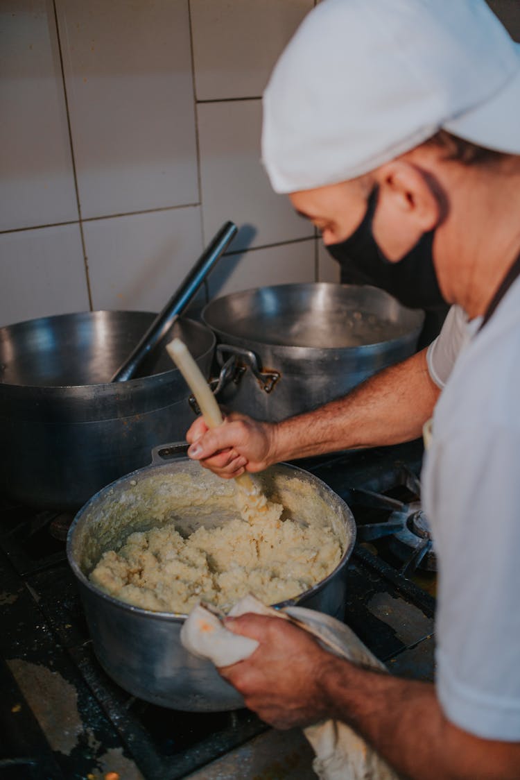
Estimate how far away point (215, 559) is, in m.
1.024
